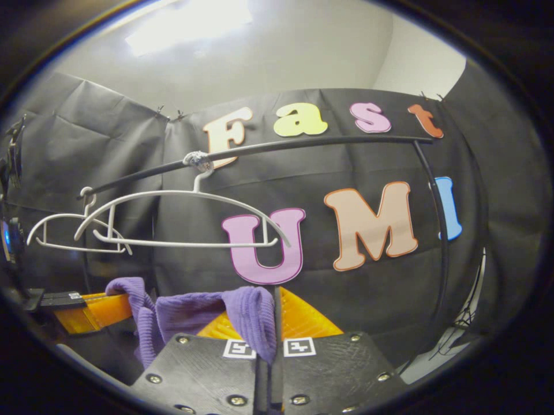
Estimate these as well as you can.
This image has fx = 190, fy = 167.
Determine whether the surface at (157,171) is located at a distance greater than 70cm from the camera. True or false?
false
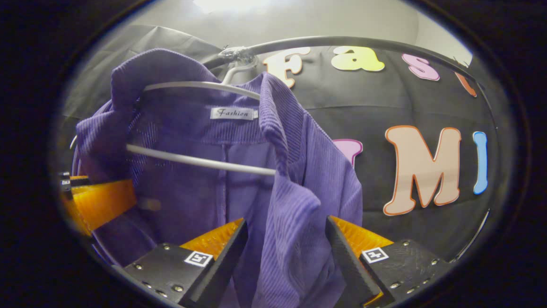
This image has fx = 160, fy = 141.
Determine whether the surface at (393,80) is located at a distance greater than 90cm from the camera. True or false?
false
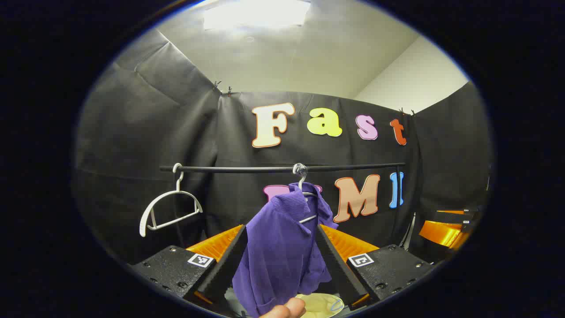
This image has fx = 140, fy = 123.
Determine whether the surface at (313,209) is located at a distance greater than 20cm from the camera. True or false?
true
